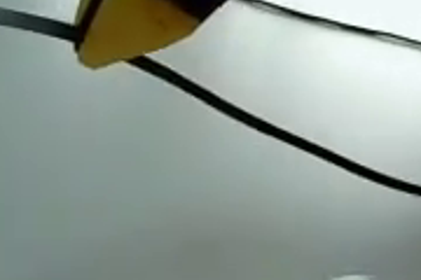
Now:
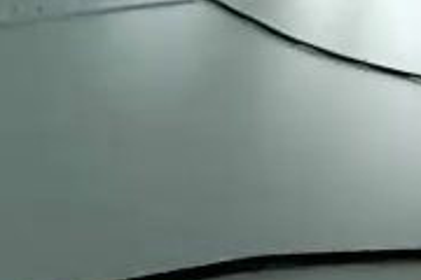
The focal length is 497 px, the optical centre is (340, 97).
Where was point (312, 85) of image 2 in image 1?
[269, 42]
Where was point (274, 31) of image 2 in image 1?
out of view
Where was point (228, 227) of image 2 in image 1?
[180, 208]
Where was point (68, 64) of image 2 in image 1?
out of view
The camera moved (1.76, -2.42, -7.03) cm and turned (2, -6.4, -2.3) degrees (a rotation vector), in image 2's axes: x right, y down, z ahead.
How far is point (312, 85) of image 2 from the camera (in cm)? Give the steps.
Match in image 1: (269, 42)
Lens distortion: small
Corrected for the turn = (269, 42) rotated by (-2, 6.4, 2.3) degrees = (327, 58)
Disparity in y = 58 − 85 = -27 px
Pixels from centre = 58 − 97 = -39 px
Depth = (focal length × move down − pixels from centre × move ahead) / disparity = (497 × (-2.42) − (-39) × (-7.03)) / (-27) = (-1202.74 − 274.17) / (-27) = -1476.91 / (-27) = 54.7 cm
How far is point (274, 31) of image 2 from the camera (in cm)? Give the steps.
Match in image 1: out of view, so can't triangulate
Depth ≈ 65.3 cm
